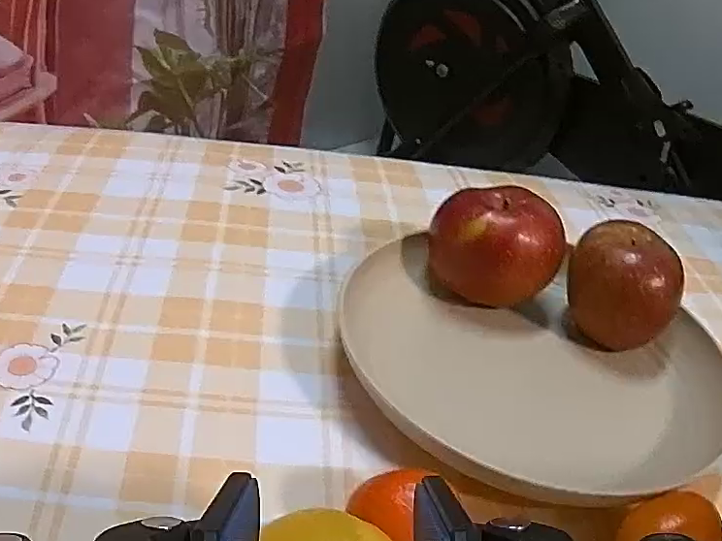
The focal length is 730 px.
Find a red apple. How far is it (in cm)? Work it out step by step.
Position in the image: (494, 243)
Edges: (428, 246), (566, 246)
Apparent span = 566 - 428 = 138 px
Actual span: about 7.0 cm
Distance from the camera = focal length * actual span / apparent span = 730 * 7.0 / 138 = 37.0 cm
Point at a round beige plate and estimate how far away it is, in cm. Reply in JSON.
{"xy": [553, 418], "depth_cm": 31.4}
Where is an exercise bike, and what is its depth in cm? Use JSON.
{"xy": [473, 59], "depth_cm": 139.0}
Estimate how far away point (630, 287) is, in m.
0.332
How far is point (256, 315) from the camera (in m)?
0.351
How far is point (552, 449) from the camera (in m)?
0.297
